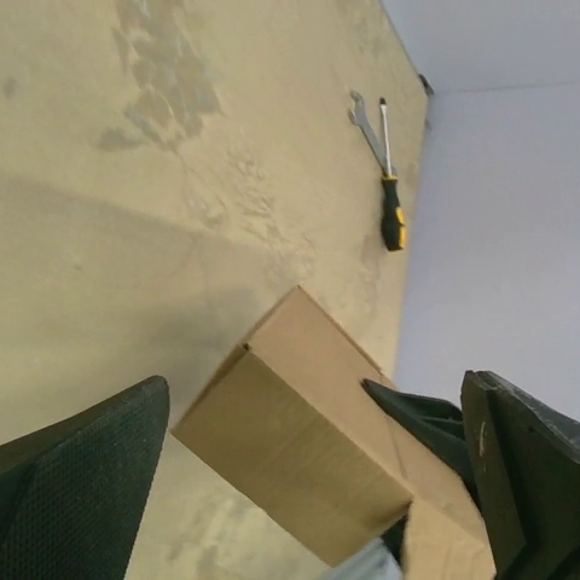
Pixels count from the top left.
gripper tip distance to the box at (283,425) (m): 0.072
